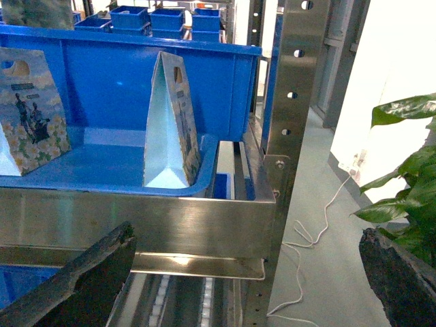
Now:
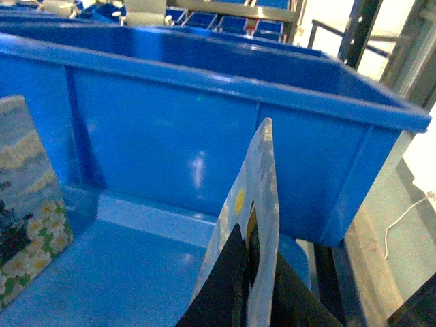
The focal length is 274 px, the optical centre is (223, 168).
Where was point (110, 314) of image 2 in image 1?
[102, 169]
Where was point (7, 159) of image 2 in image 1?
[36, 81]
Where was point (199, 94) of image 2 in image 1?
[141, 48]
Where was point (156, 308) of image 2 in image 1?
[130, 166]
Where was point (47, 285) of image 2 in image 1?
[61, 162]
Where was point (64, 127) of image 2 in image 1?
[60, 82]
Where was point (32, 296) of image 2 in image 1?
[53, 165]
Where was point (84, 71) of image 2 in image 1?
[74, 42]
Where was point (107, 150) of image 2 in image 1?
[88, 95]
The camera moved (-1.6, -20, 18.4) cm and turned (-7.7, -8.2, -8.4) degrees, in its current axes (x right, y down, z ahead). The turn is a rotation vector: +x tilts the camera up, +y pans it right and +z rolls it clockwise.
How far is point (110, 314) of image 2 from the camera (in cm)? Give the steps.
Same point in image 1: (102, 169)
Lens distortion: small
Corrected for the turn = (102, 169) rotated by (7.7, 8.2, 8.4) degrees = (149, 119)
Shift in y = 119 − 314 = -195 px
Pixels from centre = 119 − 168 = -49 px
Depth = (focal length × move down − pixels from centre × move ahead) ÷ shift = (274 × (-20) − (-49) × 18.4) ÷ (-195) = (-5480 − (-901.6)) ÷ (-195) = -4578.4 ÷ (-195) = 23.5 cm
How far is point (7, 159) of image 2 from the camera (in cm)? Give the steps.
Same point in image 1: (36, 81)
Lens distortion: small
Corrected for the turn = (36, 81) rotated by (7.7, 8.2, 8.4) degrees = (96, 24)
Shift in y = 24 − 159 = -135 px
Pixels from centre = 24 − 168 = -144 px
Depth = (focal length × move down − pixels from centre × move ahead) ÷ shift = (274 × (-20) − (-144) × 18.4) ÷ (-135) = (-5480 − (-2649.6)) ÷ (-135) = -2830.4 ÷ (-135) = 21.0 cm
